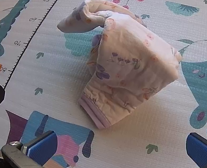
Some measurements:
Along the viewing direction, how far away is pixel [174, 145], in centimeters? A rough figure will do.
About 39 centimeters
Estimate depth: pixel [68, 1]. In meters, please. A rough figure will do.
About 0.64 meters
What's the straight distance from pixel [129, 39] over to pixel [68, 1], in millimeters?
About 426 millimeters
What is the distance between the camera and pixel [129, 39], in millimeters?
About 315 millimeters
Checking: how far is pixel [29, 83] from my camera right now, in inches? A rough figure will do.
About 21 inches
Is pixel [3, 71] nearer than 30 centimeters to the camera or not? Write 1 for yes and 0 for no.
0
